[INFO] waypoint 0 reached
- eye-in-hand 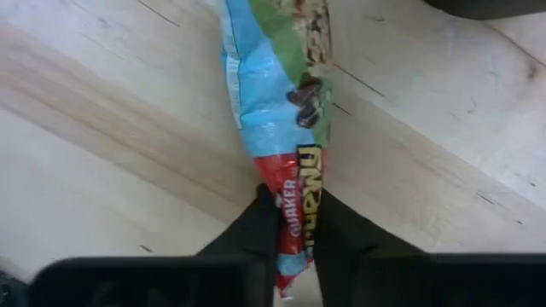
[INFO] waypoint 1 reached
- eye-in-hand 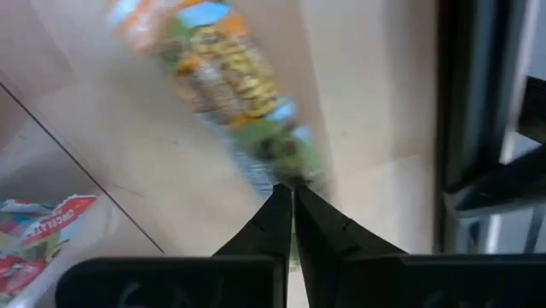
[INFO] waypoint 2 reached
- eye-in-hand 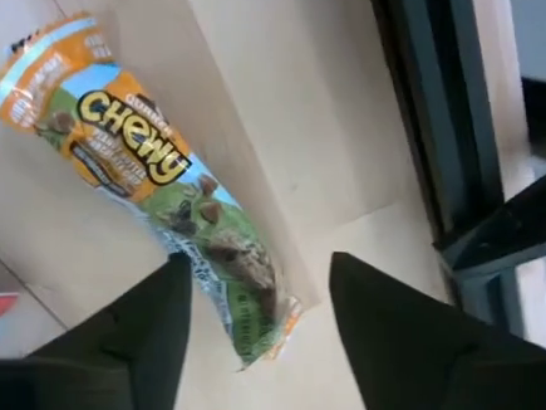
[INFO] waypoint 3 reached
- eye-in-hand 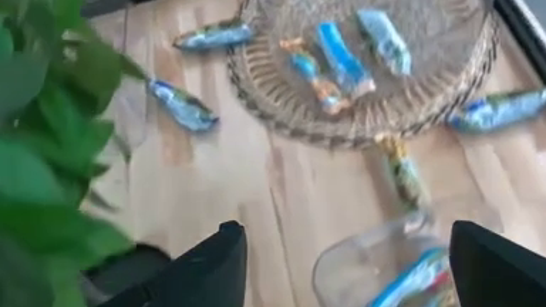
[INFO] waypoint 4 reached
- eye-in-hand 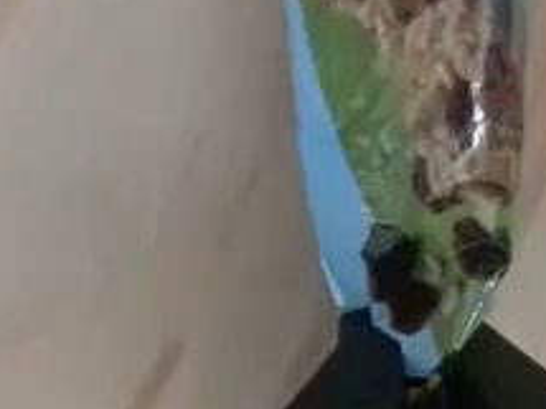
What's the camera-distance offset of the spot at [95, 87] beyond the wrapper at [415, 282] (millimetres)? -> 37
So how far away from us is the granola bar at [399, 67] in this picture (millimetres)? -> 93
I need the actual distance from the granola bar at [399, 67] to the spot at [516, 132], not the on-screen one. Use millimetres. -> 16
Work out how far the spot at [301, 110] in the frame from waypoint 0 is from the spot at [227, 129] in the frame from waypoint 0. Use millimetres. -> 36
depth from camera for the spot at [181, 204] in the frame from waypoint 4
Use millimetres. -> 129
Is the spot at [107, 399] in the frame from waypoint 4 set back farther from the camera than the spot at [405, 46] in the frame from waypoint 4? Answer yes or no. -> Yes
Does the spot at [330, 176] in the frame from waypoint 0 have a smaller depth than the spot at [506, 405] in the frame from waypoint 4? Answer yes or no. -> No
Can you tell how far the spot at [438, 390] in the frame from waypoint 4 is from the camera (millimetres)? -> 93
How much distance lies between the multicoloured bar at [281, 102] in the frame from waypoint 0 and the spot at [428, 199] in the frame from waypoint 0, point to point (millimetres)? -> 72
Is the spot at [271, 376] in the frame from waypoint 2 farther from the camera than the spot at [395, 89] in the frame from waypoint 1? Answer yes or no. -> Yes
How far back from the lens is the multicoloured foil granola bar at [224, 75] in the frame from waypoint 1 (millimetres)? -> 90
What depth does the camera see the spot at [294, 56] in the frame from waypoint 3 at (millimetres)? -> 613
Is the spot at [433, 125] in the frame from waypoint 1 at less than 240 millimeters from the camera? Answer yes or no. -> Yes
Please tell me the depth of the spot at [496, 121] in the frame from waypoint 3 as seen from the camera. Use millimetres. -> 522
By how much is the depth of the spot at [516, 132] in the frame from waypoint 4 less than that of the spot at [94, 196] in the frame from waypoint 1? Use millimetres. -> 27
